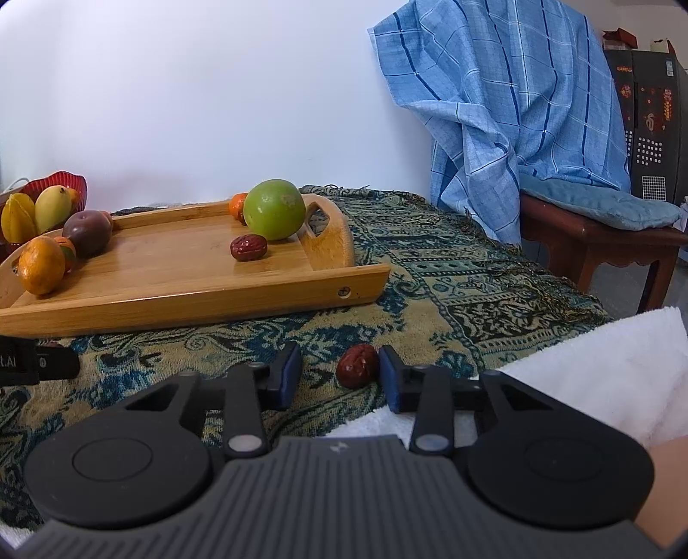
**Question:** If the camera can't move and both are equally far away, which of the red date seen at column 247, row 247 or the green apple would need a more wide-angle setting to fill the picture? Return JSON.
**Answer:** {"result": "the green apple"}

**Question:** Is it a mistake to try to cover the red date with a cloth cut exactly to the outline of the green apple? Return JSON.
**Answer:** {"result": "no"}

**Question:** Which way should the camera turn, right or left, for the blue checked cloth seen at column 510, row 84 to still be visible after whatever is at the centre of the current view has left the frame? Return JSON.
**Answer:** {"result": "right"}

